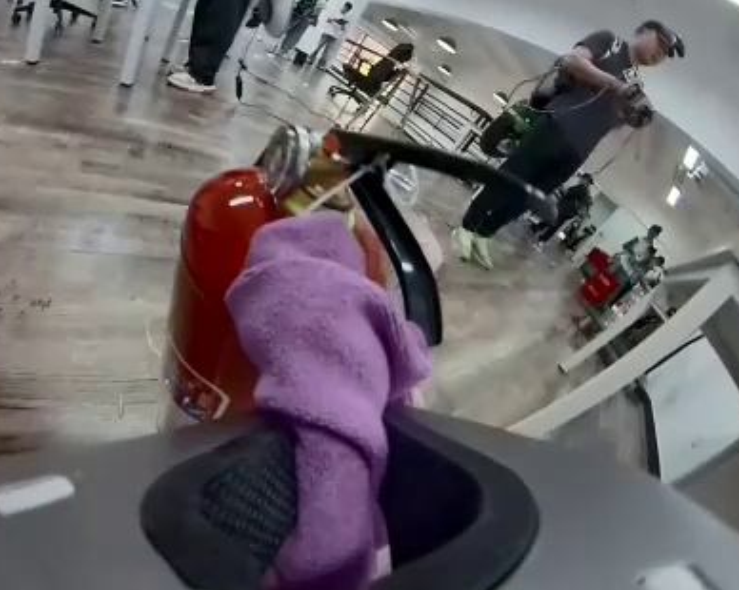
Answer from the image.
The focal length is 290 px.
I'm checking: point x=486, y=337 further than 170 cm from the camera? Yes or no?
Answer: no
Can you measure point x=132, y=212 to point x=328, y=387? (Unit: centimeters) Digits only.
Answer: 73.8
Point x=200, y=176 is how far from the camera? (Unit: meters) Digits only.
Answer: 0.759
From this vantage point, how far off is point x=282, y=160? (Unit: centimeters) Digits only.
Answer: 11.9
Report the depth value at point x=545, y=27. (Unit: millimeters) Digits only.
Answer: 2569
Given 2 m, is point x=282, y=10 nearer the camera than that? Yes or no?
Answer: yes
